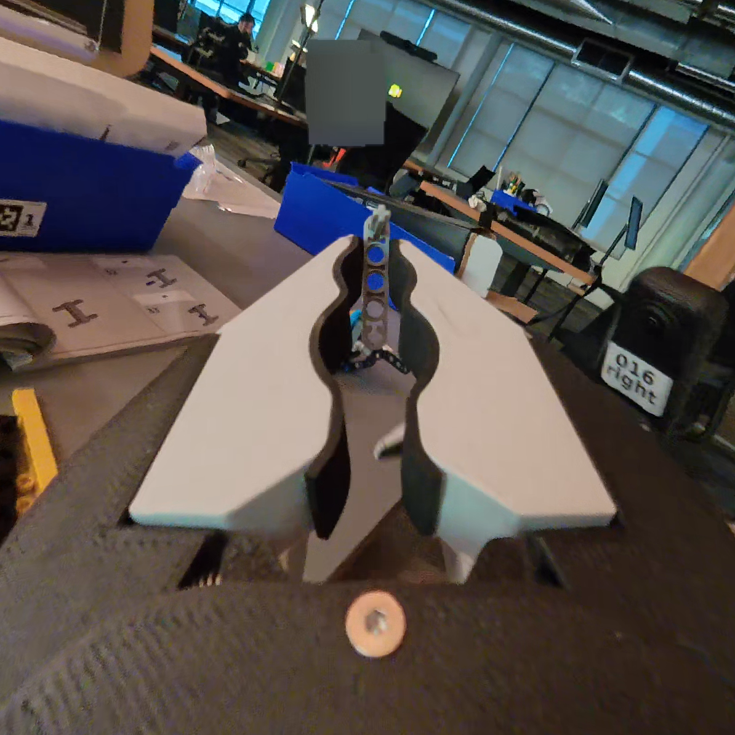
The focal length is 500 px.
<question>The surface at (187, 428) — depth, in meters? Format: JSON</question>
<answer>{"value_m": 0.079}</answer>
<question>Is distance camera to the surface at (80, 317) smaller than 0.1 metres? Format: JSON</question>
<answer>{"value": false}</answer>
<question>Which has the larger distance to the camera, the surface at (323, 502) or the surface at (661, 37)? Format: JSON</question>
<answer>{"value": "surface at (661, 37)"}</answer>
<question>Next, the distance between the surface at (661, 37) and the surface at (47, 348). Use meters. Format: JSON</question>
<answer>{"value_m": 5.711}</answer>
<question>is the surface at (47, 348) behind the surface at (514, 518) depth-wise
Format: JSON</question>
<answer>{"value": true}</answer>
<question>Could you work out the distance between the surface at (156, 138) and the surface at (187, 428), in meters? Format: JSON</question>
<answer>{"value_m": 0.392}</answer>
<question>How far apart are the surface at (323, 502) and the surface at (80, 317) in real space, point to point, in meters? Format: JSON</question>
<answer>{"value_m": 0.330}</answer>
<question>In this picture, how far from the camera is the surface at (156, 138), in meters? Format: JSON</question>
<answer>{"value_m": 0.384}</answer>
